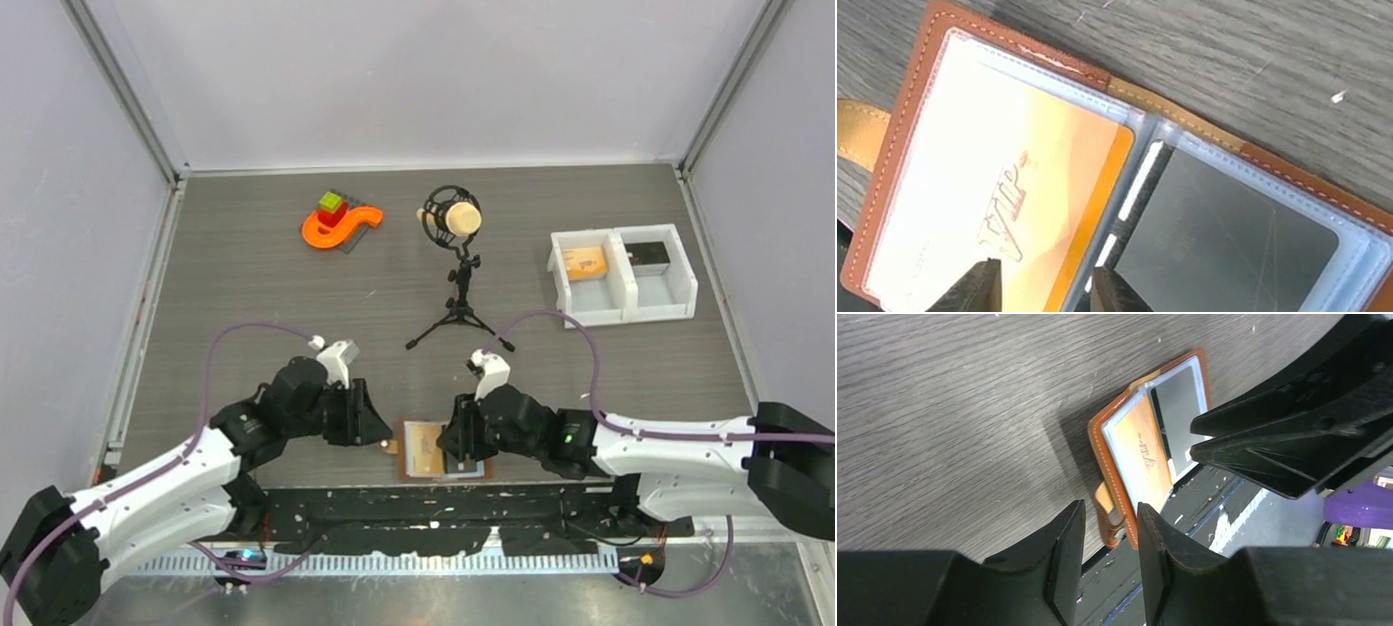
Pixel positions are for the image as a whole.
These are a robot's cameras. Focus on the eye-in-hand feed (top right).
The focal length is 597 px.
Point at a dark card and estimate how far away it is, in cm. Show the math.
Pixel: (1228, 252)
Endpoints: (1142, 214), (1298, 308)
Size in the image = sqrt((1298 - 1142)**2 + (308 - 214)**2) = 182 px
True size ~ 4.6 cm
Distance from the camera = focal length * true size / size in the image = 597 * 4.6 / 182 = 15.1 cm
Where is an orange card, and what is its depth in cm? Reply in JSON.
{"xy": [1016, 205], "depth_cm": 17.5}
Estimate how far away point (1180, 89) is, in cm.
16.6
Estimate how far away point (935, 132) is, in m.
0.179
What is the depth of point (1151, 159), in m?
0.159
